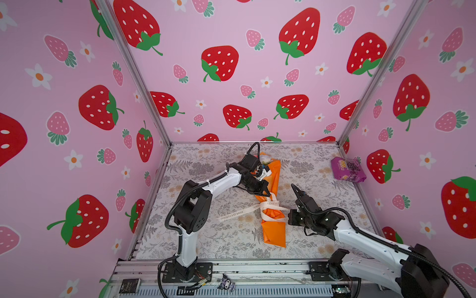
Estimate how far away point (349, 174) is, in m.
1.017
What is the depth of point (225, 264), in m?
0.782
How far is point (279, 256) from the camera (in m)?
0.797
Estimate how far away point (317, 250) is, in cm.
81.6
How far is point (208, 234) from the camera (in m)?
0.857
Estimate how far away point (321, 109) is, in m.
1.095
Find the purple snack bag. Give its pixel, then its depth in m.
(347, 169), 1.021 m
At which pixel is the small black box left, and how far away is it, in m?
(128, 285), 0.706 m
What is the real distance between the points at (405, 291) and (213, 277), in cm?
62.7
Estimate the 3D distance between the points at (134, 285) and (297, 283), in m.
0.642
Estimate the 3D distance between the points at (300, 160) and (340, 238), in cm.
63.5
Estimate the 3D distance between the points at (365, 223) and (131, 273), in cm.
109.3
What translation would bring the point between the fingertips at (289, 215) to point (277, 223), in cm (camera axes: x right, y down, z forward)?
-6.0, 2.7, -3.1
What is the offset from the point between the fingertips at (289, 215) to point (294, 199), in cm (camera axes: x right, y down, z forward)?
5.8, -5.3, 11.2
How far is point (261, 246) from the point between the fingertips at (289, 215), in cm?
19.2
